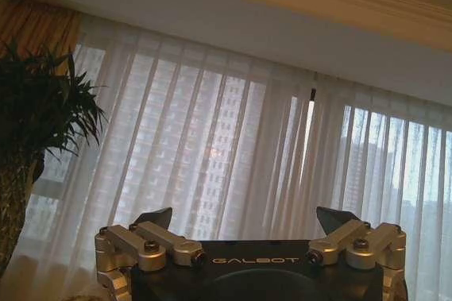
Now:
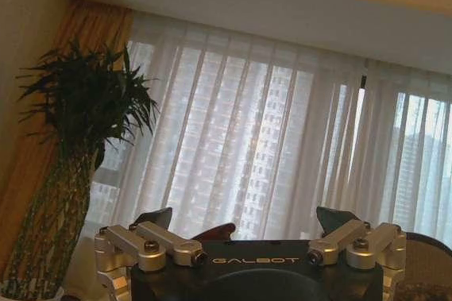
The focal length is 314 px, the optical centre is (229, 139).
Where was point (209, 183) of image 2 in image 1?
[163, 192]
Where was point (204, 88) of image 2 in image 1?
[158, 95]
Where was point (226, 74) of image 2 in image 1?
[179, 82]
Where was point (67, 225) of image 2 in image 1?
out of view
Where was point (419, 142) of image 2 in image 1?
[363, 152]
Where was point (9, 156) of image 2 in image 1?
out of view
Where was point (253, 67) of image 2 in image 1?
[207, 76]
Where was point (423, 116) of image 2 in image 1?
[366, 128]
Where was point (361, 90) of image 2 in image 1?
[311, 103]
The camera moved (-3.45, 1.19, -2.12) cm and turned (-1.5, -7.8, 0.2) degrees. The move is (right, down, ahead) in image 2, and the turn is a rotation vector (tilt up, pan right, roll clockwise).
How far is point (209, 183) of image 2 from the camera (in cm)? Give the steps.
Match in image 1: (163, 192)
Lens distortion: small
Corrected for the turn = (163, 192) rotated by (1.5, 7.8, -0.2) degrees = (207, 183)
Shift in x = 207 − 209 = -2 px, too small to triangulate
Estimated depth ≈ 238.9 cm
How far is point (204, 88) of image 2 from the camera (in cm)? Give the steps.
Match in image 1: (158, 95)
Lens distortion: small
Corrected for the turn = (158, 95) rotated by (1.5, 7.8, -0.2) degrees = (202, 88)
Shift in x = 202 − 204 = -2 px, too small to triangulate
Estimated depth ≈ 250.7 cm
